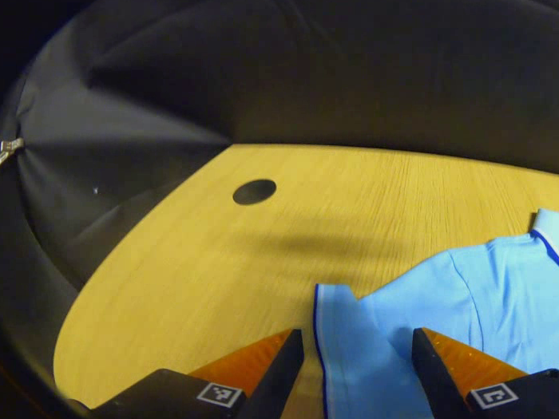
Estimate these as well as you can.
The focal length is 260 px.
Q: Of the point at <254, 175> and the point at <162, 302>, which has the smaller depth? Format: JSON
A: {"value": "point at <162, 302>"}
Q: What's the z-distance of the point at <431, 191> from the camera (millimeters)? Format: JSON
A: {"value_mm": 223}
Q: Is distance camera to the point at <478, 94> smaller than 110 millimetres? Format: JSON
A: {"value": false}
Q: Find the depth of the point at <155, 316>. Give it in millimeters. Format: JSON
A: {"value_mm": 178}
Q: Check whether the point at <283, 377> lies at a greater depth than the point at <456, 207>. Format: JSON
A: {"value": false}
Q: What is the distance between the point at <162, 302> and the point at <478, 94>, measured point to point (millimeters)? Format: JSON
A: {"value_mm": 364}
